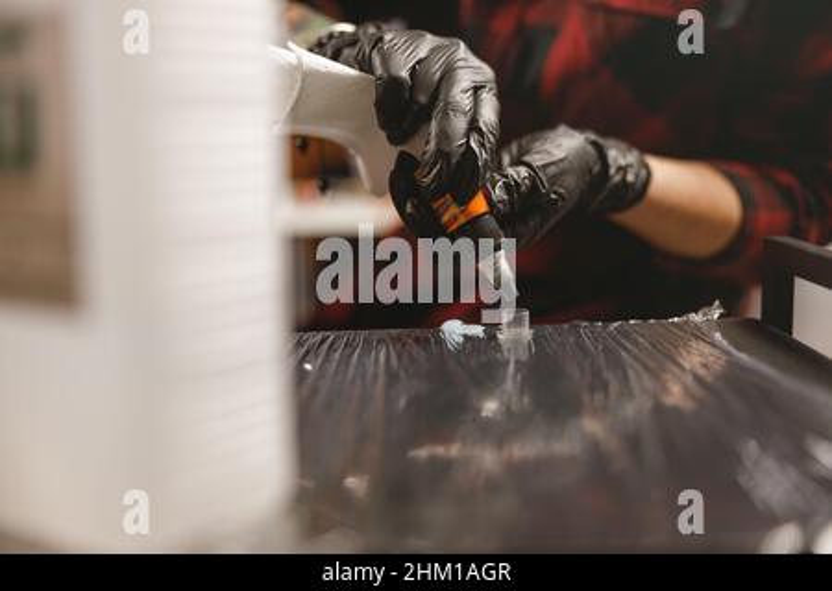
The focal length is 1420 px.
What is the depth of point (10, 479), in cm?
64.6
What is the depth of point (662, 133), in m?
0.81
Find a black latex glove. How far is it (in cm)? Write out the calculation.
Location: (428, 100)
Edges: (367, 24), (483, 180)
Apparent size = sqrt((483 - 367)**2 + (180 - 24)**2) = 194 px
Real size ~ 10.5 cm
Depth = focal length * real size / apparent size = 1420 * 10.5 / 194 = 76.9 cm
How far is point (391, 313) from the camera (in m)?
0.81
